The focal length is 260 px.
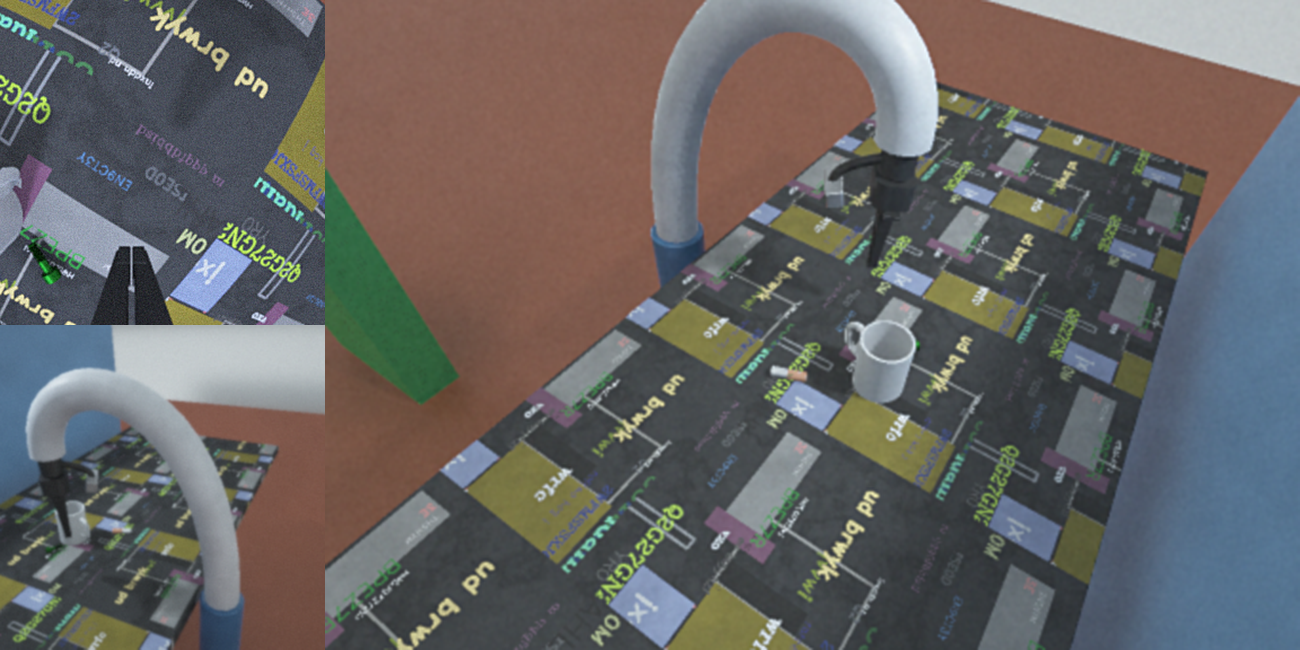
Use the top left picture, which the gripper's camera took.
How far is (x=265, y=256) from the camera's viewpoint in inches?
9.78

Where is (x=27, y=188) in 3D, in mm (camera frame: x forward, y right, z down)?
(212, -120, 22)

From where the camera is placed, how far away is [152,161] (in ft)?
0.725

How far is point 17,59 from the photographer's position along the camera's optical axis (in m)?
0.195

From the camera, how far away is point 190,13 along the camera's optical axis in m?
0.207

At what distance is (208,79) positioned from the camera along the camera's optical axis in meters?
0.217

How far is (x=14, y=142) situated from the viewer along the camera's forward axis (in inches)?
8.06

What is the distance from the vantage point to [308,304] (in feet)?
0.884

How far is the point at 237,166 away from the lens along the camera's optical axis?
0.230m

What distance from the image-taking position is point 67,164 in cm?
21.3
